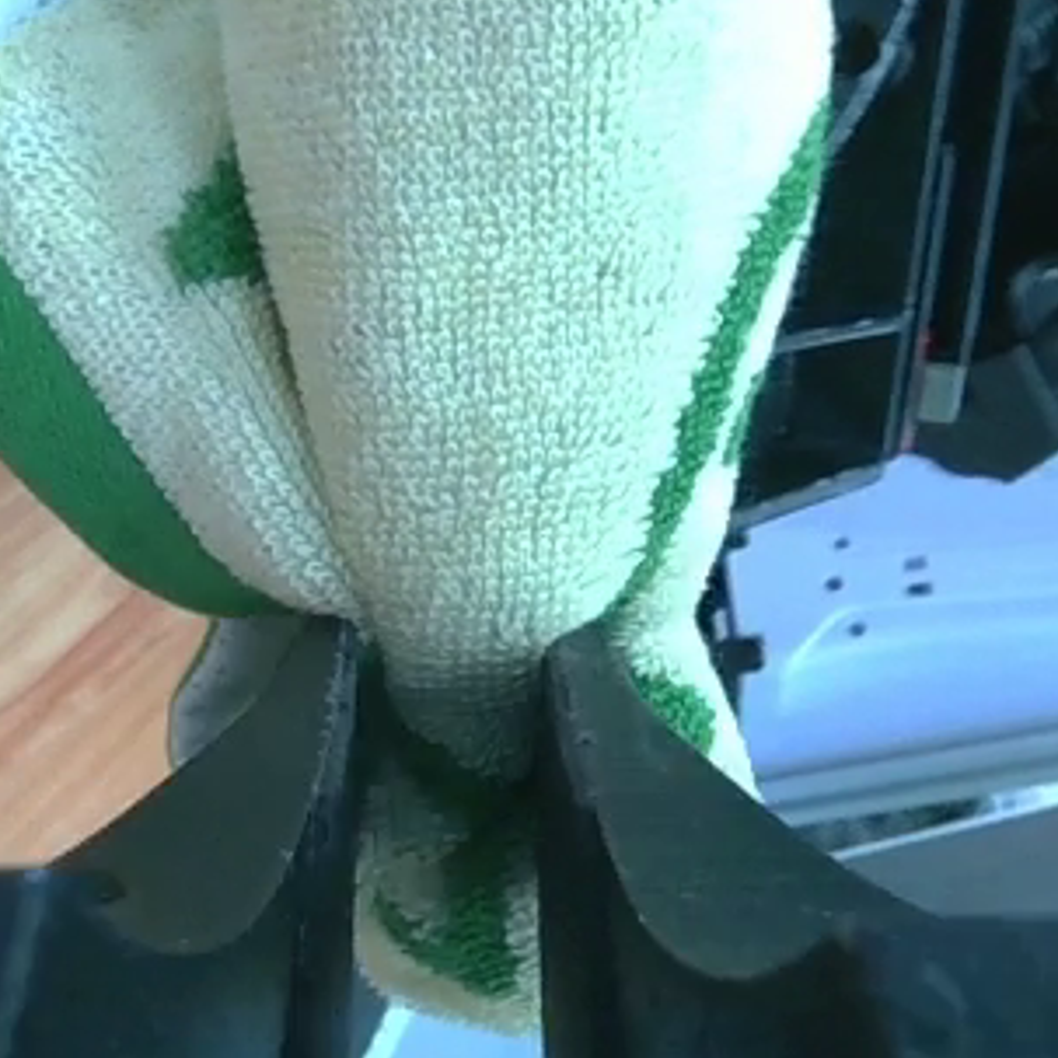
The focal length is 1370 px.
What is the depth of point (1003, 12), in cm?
20.5
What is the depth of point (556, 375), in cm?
12.2
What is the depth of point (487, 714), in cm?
13.3
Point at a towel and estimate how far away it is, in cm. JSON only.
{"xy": [340, 207], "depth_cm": 11.6}
